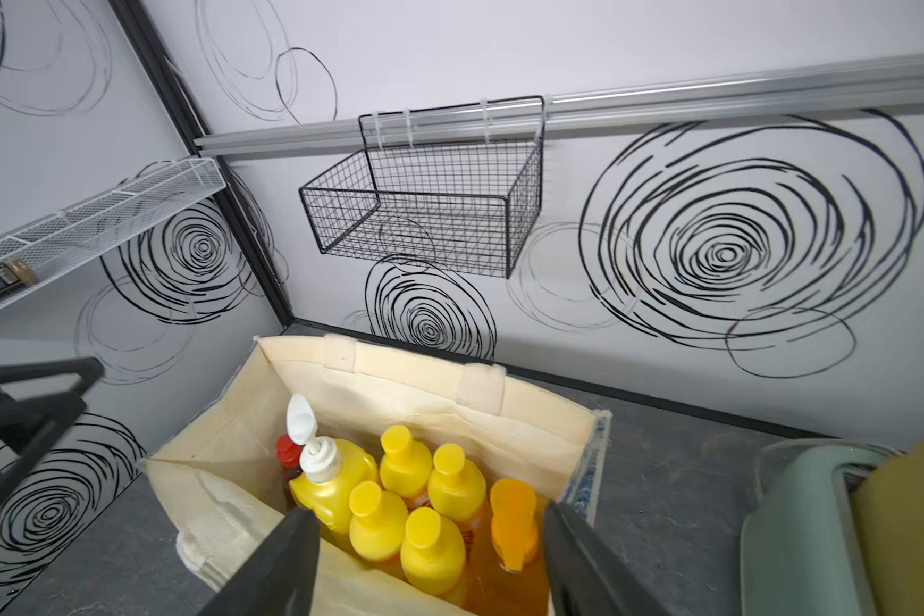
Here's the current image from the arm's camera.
[request] Give the distance from the end effector fingertips to the yellow pump bottle at column 406, row 464. Report lengths in centimetres. Use a full sentence.
[reply] The distance separating the yellow pump bottle at column 406, row 464 from the fingertips is 24.7 centimeters.
[request] The pale green appliance at column 807, row 594 is the target. How far do I shift sideways and vertically to align? Report lengths in centimetres. Use a full sentence.
[reply] Pointing the fingers straight at the pale green appliance at column 807, row 594 calls for a shift of 29.5 centimeters right and 21.8 centimeters down.
[request] After going 5 centimeters forward, am I still short of the pale green appliance at column 807, row 594? Yes or no?
[reply] yes
